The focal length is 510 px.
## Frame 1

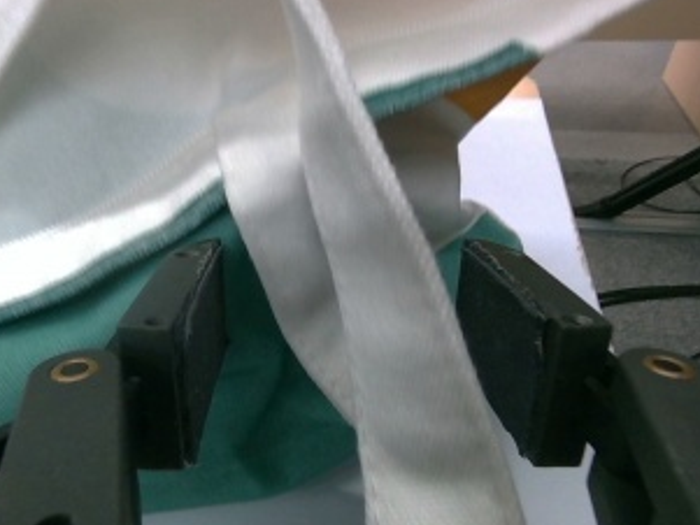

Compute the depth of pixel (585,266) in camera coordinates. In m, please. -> 0.240
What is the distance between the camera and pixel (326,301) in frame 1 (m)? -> 0.094
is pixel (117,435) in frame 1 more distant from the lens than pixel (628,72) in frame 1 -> No.
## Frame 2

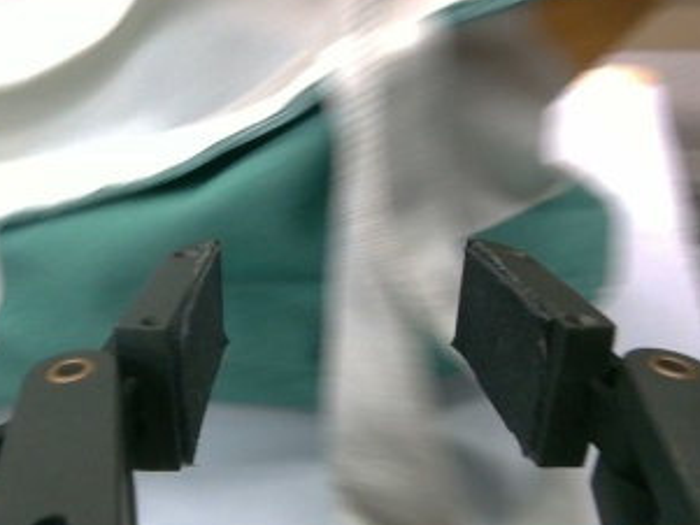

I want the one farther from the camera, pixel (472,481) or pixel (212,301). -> pixel (472,481)
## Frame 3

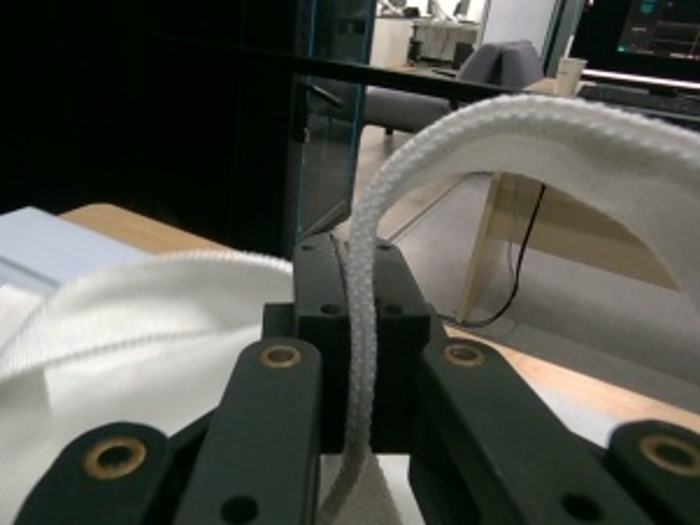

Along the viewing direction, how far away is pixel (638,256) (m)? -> 1.400
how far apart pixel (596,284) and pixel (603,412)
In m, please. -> 1.878
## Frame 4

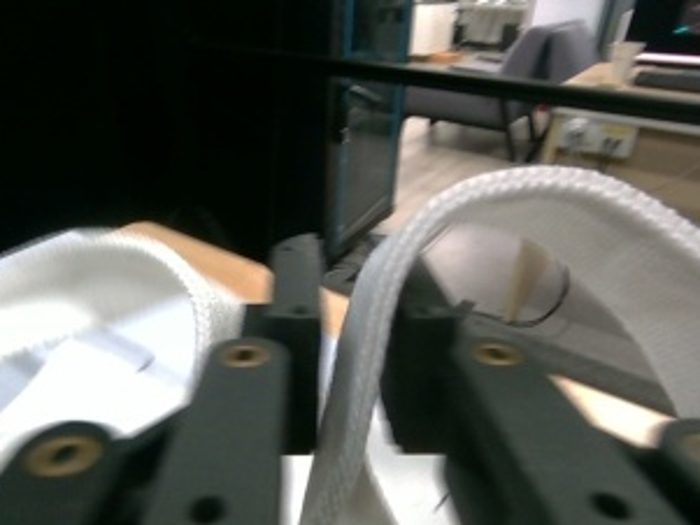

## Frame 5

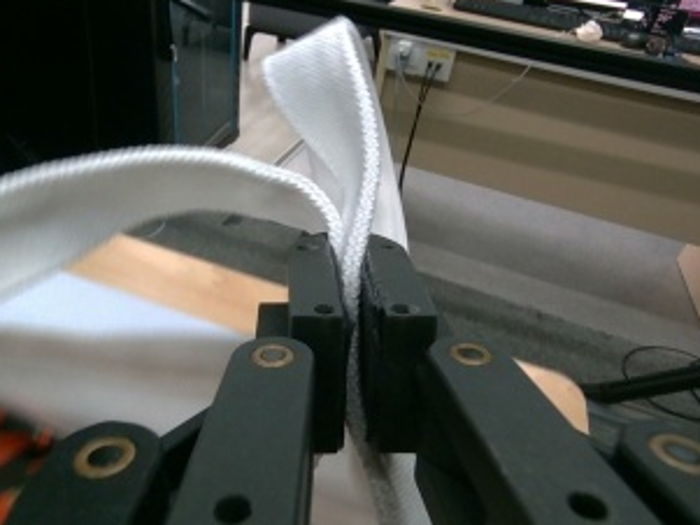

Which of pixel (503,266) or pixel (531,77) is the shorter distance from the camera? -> pixel (531,77)
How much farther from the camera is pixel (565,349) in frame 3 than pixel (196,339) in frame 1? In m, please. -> 1.630
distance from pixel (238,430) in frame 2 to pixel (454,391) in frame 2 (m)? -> 0.073
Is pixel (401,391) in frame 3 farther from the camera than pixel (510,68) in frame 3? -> No.
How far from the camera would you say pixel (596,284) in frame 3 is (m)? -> 2.135
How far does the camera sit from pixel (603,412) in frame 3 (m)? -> 0.432
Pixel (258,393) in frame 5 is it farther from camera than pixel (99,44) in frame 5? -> No.
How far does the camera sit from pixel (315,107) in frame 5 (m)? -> 0.137
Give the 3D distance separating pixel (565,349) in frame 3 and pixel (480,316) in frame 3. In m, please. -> 0.287
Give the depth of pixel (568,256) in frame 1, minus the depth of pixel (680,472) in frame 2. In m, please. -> 0.190
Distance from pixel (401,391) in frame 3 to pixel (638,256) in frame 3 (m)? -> 1.518
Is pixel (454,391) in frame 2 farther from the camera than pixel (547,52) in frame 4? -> No.
